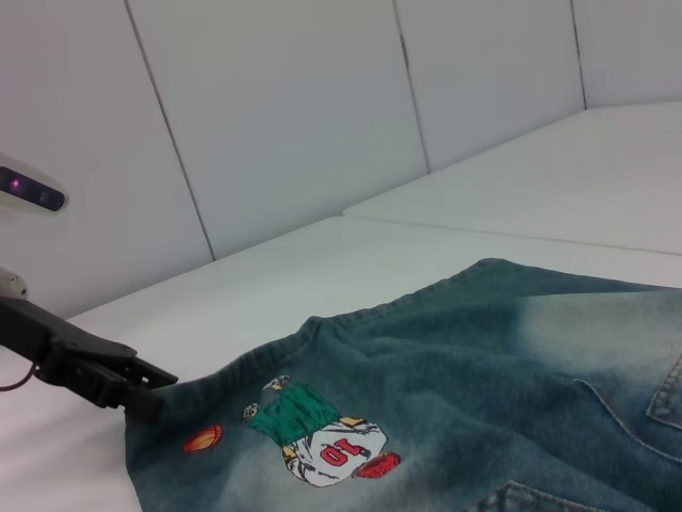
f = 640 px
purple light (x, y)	(15,184)
